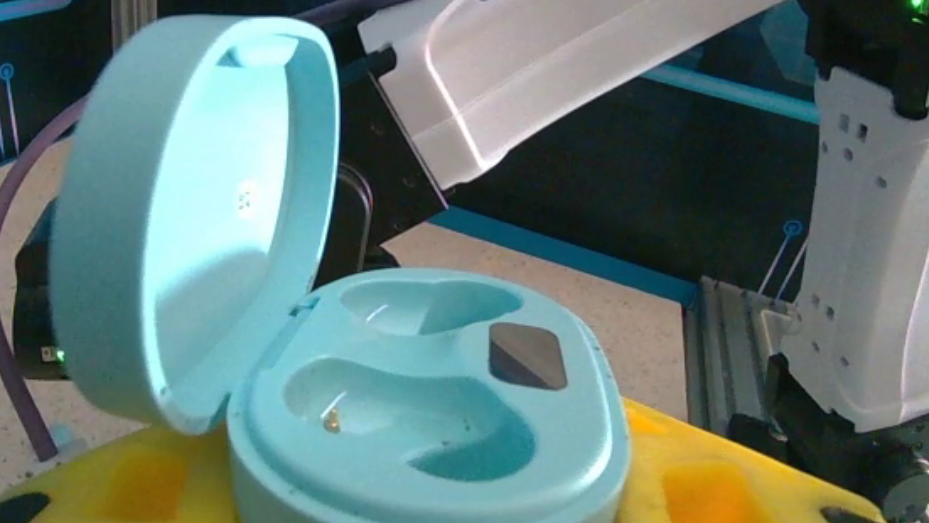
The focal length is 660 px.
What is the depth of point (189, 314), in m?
0.086
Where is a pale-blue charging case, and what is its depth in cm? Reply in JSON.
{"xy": [397, 469], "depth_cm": 6.3}
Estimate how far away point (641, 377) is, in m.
0.559
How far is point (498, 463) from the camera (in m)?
0.070
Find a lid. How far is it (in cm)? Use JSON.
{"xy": [145, 280], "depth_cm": 6.3}
